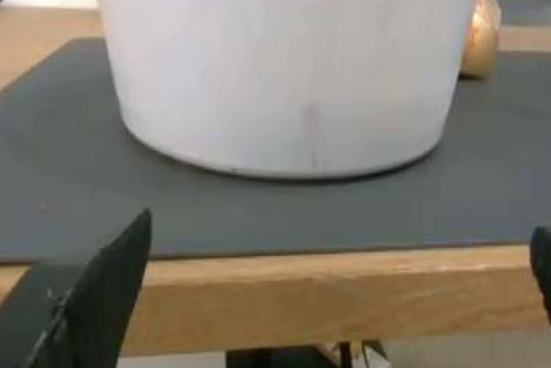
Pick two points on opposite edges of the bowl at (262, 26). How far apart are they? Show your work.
Actual size ≈ 18.3 cm
Edges: (104, 26), (468, 26)
Apparent size = 468 - 104 = 364 px
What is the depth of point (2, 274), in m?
0.18
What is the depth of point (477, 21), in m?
0.43
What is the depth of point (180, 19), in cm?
20.8
